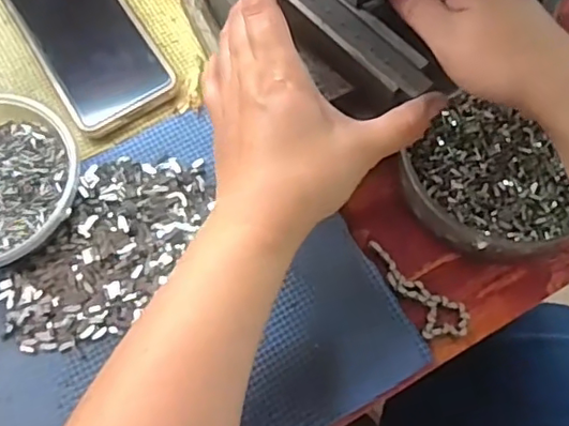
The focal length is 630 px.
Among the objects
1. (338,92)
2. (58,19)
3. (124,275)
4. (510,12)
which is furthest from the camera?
(58,19)

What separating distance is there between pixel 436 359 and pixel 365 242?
0.086 metres

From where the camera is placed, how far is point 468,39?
0.310 meters

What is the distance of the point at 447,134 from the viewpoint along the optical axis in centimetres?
42.2

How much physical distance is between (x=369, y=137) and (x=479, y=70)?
6.6 centimetres

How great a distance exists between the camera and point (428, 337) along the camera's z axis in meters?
0.389

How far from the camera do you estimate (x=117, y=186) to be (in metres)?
0.422

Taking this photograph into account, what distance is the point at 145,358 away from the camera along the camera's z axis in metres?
0.288

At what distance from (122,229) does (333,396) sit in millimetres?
167

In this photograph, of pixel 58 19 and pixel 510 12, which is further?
pixel 58 19

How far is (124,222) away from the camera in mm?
406

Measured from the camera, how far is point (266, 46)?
0.314 metres

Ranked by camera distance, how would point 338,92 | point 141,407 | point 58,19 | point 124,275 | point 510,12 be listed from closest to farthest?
point 141,407 → point 510,12 → point 338,92 → point 124,275 → point 58,19

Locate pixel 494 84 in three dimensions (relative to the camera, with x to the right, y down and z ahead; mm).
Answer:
(107, -66, 312)

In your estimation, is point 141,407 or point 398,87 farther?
point 398,87

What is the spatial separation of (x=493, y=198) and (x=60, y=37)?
0.329m

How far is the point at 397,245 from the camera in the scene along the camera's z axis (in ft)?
1.377

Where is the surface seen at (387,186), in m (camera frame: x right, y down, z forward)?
(0.072, -0.018, 0.434)

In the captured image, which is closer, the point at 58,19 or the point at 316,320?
the point at 316,320

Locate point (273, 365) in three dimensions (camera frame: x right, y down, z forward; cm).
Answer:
(-0.6, 9.3, 38.7)

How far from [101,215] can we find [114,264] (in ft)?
0.111

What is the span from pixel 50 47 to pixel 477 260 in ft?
1.110

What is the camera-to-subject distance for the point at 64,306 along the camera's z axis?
39.7 cm
